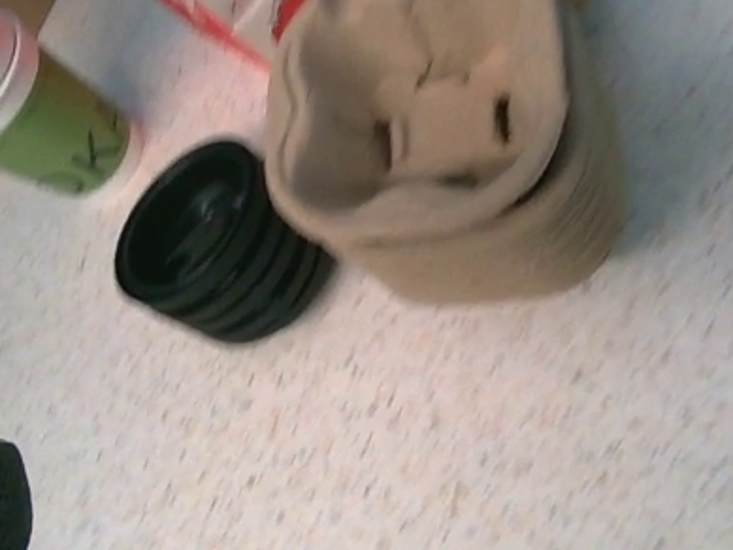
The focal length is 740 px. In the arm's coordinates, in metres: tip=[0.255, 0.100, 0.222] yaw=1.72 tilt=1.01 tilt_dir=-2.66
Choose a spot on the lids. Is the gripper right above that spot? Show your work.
Lids: at (223, 245)
Going straight down, the gripper lands at: (658, 535)
Offset right in the image ~ -0.145 m
Offset up in the image ~ 0.113 m
Image right, in the arm's axes = (cos(yaw), sin(yaw)) = (cos(1.72), sin(1.72)) = (-0.149, 0.989)
Image up, in the arm's axes = (-sin(yaw), cos(yaw)) = (-0.989, -0.149)
Move = offset right * image right + offset up * image up = -0.145 * (-0.149, 0.989) + 0.113 * (-0.989, -0.149) = (-0.090, -0.160) m
Target = tip + move = (0.255, 0.100) + (-0.090, -0.160) = (0.165, -0.060) m
Distance to move = sqrt((-0.090)**2 + (-0.160)**2) = 0.184 m
Lined up (within 0.02 m)? 0.184 >= 0.02, so no
